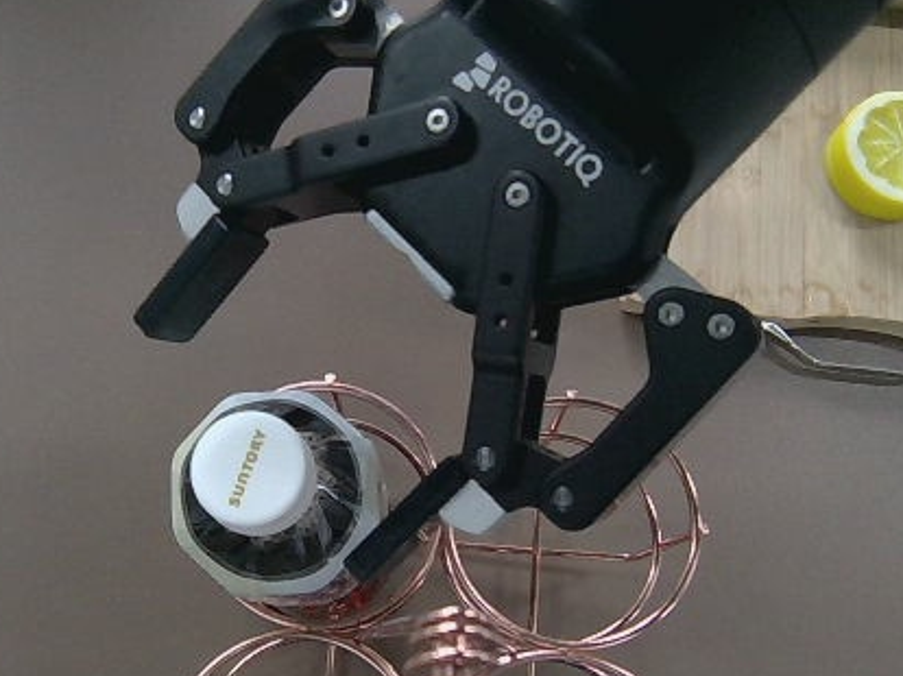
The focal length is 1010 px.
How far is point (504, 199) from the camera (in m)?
0.201
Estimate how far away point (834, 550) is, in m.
0.476
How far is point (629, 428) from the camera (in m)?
0.196
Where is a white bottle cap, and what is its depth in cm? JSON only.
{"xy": [251, 465], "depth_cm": 25.8}
